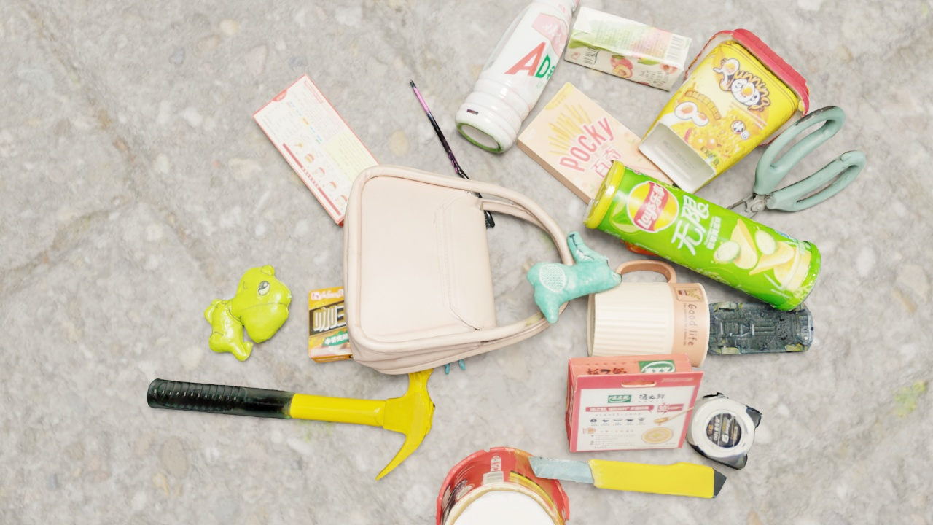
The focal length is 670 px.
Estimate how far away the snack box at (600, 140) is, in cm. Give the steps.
Endpoints: (558, 91), (671, 184)
Actual size ≈ 15.7 cm
Size in pixels = sqrt((671 - 558)^2 + (184 - 91)^2) = 146 px
Depth = focal length * actual size / size in pixels = 670 * 15.7 / 146 = 72.0 cm
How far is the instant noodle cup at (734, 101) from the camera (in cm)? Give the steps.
Endpoints: (776, 54), (668, 176)
Actual size ≈ 16.2 cm
Size in pixels = sqrt((776 - 668)^2 + (176 - 54)^2) = 163 px
Depth = focal length * actual size / size in pixels = 670 * 16.2 / 163 = 66.6 cm
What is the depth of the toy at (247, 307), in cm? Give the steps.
Endpoints: (209, 347), (283, 283)
Actual size ≈ 10.4 cm
Size in pixels = sqrt((283 - 209)^2 + (347 - 283)^2) = 98 px
Depth = focal length * actual size / size in pixels = 670 * 10.4 / 98 = 71.1 cm
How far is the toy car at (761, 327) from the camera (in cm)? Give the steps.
Endpoints: (710, 327), (813, 327)
Actual size ≈ 10.6 cm
Size in pixels = 813 - 710 = 103 px
Depth = focal length * actual size / size in pixels = 670 * 10.6 / 103 = 69.0 cm
